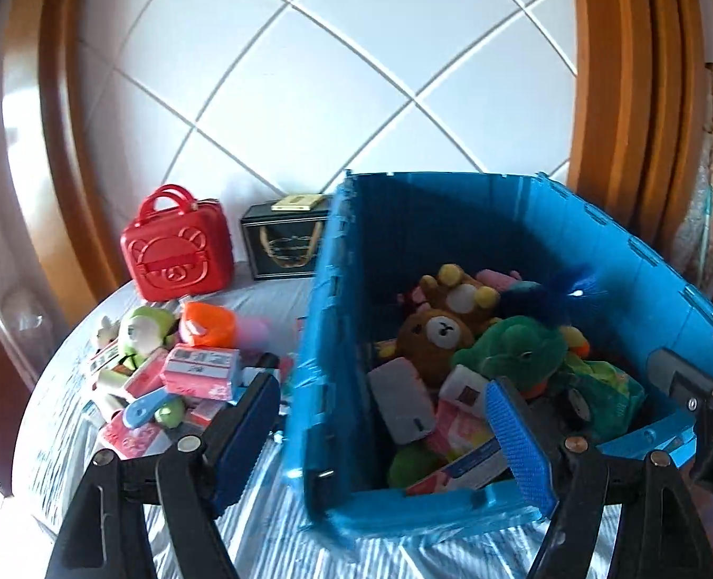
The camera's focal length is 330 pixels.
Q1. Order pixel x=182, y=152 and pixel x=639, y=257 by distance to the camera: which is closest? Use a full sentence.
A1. Between pixel x=182, y=152 and pixel x=639, y=257, the one closer to the camera is pixel x=639, y=257.

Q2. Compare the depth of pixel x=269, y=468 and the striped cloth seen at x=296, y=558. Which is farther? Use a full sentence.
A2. Measured from the camera, the farther of pixel x=269, y=468 and the striped cloth seen at x=296, y=558 is pixel x=269, y=468.

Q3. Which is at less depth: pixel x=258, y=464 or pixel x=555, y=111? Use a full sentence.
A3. Of pixel x=555, y=111 and pixel x=258, y=464, the one nearer the lens is pixel x=258, y=464.

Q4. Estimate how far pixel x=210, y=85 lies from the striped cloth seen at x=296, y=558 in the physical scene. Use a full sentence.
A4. The actual distance between the striped cloth seen at x=296, y=558 and pixel x=210, y=85 is close to 40.0 in.

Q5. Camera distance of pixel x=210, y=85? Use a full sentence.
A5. From the look of it, pixel x=210, y=85 is 26.8 in from the camera.

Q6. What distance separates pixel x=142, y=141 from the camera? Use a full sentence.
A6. Pixel x=142, y=141 is at a depth of 29.8 in.

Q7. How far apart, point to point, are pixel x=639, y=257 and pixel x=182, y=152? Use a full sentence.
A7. As the crow flies, pixel x=639, y=257 to pixel x=182, y=152 is 41.8 in.

